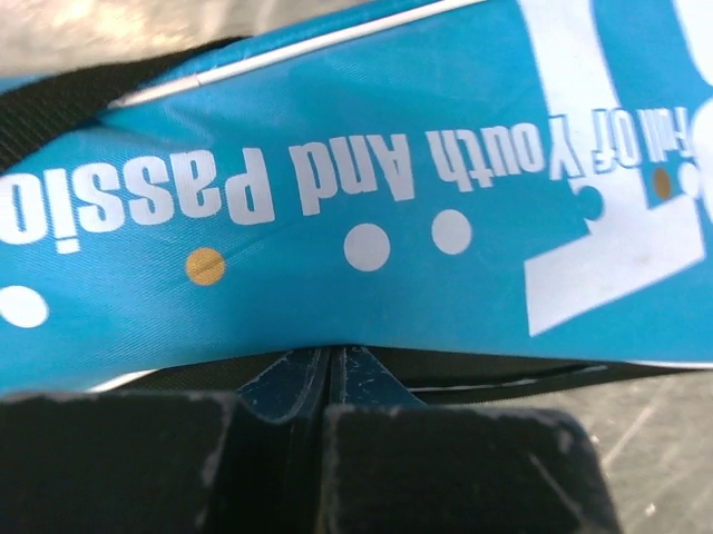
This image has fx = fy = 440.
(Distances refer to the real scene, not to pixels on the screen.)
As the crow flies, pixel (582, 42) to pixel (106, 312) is 0.166 meters.
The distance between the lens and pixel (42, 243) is 0.104 meters.
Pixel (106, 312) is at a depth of 0.107 meters.
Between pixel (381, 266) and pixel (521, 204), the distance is 0.049 meters.
